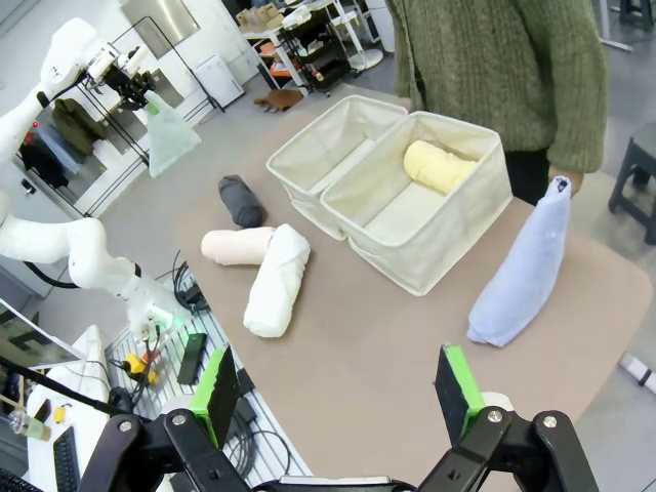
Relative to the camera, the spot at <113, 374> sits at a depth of 3.5 feet.
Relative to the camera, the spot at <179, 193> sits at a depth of 10.5 feet.
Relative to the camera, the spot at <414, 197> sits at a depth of 2.5 feet.
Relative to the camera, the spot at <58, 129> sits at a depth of 10.2 feet.
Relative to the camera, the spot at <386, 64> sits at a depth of 10.0 feet.
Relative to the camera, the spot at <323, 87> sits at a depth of 10.0 feet.
